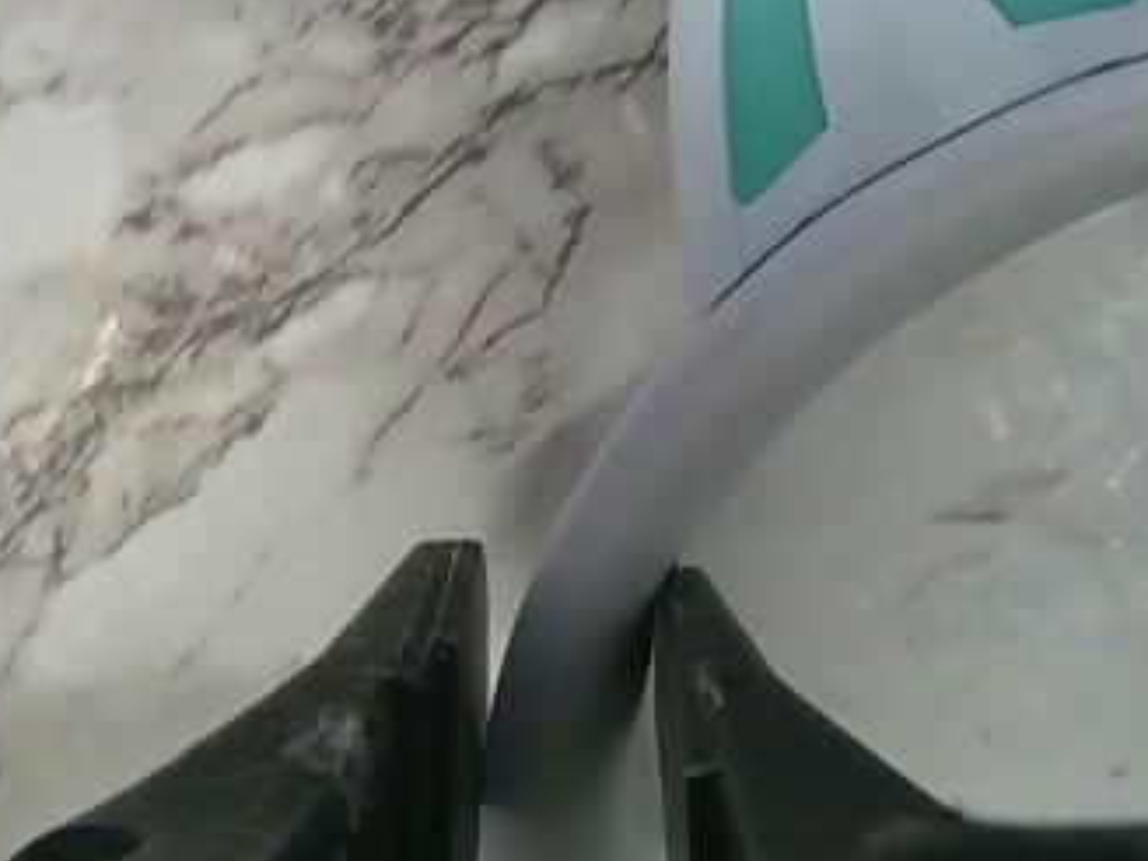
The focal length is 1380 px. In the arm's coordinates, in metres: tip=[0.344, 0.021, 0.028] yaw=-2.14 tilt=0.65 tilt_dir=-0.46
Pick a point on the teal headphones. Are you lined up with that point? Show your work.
Teal headphones: pixel (950, 43)
Going straight down, the gripper lands at: (583, 602)
Error right in the picture ≈ 0.037 m
Error up in the picture ≈ 0.058 m
Picture right, in the arm's axes = (cos(yaw), sin(yaw)) = (cos(-2.14), sin(-2.14)) = (-0.539, -0.842)
Picture up, in the arm's axes = (-sin(yaw), cos(yaw)) = (0.842, -0.539)
Move = error right × picture right + error up × picture up = 0.037 × (-0.539, -0.842) + 0.058 × (0.842, -0.539) = (0.029, -0.062) m
Goal = tip + move = (0.344, 0.021) + (0.029, -0.062) = (0.373, -0.041) m
Distance to move = √(0.029² + (-0.062)²) = 0.068 m
Lined up (within 0.02 m)? 0.068 ≥ 0.02, so no
